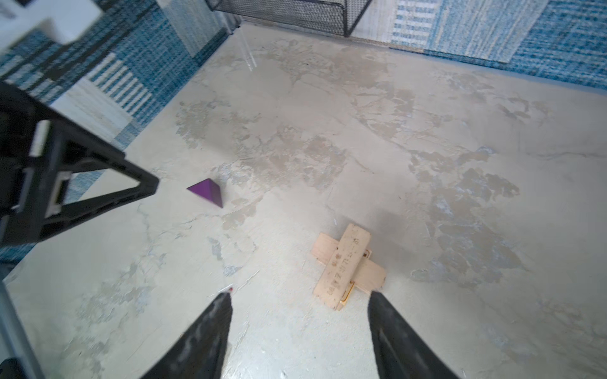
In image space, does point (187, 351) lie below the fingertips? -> Yes.
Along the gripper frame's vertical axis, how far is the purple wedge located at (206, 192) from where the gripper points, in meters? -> Go 0.067m down.
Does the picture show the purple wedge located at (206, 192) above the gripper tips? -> Yes.
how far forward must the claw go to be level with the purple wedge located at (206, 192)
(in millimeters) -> Still 226mm.
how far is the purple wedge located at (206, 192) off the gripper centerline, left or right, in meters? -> Just about 0.138m left.
